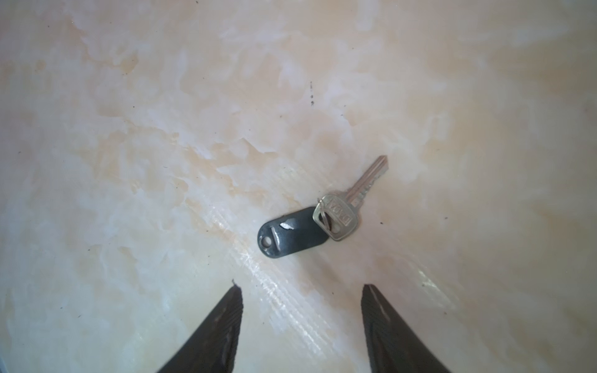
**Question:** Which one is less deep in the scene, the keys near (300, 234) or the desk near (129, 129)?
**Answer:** The keys is closest.

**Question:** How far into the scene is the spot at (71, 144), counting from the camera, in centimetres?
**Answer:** Somewhere near 18.5cm.

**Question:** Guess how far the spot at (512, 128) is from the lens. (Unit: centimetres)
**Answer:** Depth: 10.8cm.

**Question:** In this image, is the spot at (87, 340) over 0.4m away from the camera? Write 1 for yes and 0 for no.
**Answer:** 0

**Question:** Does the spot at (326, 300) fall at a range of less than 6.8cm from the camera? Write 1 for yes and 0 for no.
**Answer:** 0

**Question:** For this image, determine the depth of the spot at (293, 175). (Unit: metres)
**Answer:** I'd estimate 0.134m.

